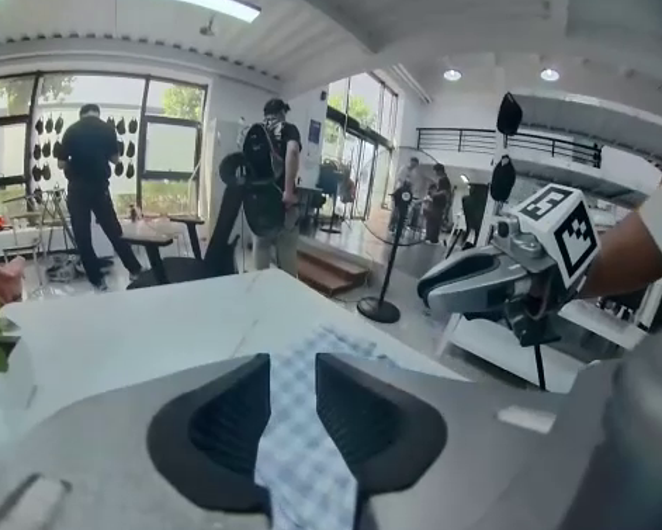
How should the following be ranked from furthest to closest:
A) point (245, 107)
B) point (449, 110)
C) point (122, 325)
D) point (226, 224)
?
point (449, 110), point (245, 107), point (226, 224), point (122, 325)

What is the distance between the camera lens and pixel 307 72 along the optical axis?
2.50 meters

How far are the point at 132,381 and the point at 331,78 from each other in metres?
3.50

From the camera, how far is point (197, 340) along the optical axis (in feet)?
0.91

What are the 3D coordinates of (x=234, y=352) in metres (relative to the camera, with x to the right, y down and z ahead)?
(-0.139, 0.133, 0.282)

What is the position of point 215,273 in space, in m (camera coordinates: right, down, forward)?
(-0.553, 0.047, 0.928)

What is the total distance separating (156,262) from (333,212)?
398.9 centimetres

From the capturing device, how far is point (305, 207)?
407.9 centimetres

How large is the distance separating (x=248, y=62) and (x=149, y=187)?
8.049 ft

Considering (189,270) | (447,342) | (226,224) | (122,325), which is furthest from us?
(447,342)

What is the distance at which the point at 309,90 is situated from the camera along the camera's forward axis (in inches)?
107.03

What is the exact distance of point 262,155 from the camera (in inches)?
54.86

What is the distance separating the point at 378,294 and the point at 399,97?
23.116 ft

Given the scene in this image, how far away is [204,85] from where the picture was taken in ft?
7.41

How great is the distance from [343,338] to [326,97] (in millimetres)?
4988

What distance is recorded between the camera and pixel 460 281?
0.20 metres

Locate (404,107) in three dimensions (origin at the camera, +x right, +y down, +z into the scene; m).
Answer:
(2.635, -5.124, 6.014)

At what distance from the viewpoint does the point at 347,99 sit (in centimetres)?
449.3

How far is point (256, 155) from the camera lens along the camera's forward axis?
4.585 feet

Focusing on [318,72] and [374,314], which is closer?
[374,314]

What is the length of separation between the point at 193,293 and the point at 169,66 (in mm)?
3573

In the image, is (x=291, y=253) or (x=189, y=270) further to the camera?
(x=291, y=253)
